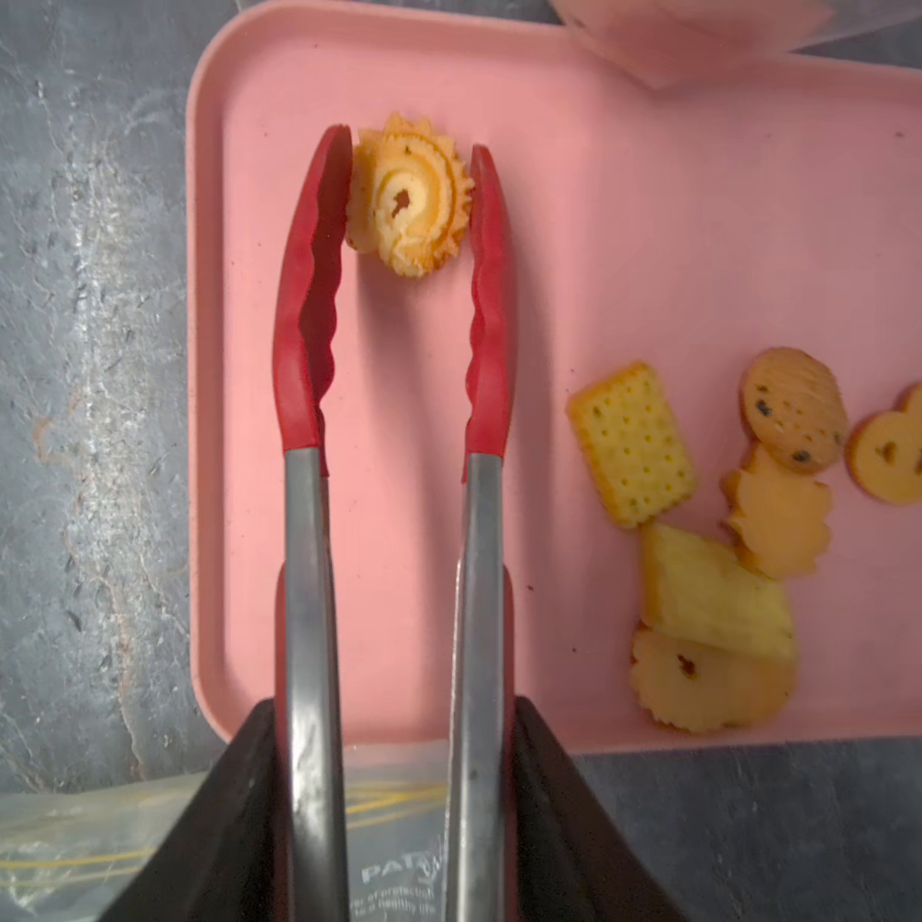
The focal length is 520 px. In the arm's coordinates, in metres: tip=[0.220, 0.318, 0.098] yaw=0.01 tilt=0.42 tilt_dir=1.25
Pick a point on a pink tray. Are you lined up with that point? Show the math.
Pink tray: pixel (835, 209)
Going straight down, the gripper lands at: (364, 585)
Error right in the image ≈ 0.167 m
Error up in the image ≈ 0.124 m
Image right, in the arm's axes = (cos(yaw), sin(yaw)) = (cos(0.01), sin(0.01)) = (1.000, 0.010)
Image up, in the arm's axes = (-sin(yaw), cos(yaw)) = (-0.010, 1.000)
Move = error right * image right + error up * image up = 0.167 * (1.000, 0.010) + 0.124 * (-0.010, 1.000) = (0.166, 0.126) m
Goal = tip + move = (0.220, 0.318) + (0.166, 0.126) = (0.386, 0.444) m
Length of the move = sqrt(0.166^2 + 0.126^2) = 0.208 m
Lined up (within 0.02 m)? 0.208 >= 0.02, so no
